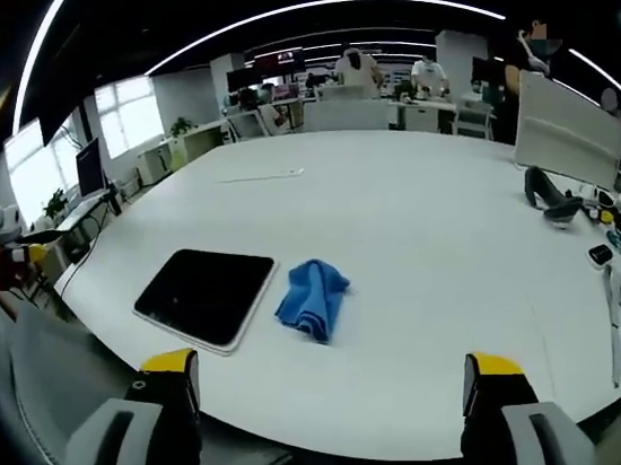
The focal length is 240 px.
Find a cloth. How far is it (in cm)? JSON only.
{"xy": [314, 297], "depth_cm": 26.2}
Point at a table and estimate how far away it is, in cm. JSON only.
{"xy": [430, 257], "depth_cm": 32.4}
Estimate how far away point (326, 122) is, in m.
1.134
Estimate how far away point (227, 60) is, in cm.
381.9
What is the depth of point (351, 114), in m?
1.077
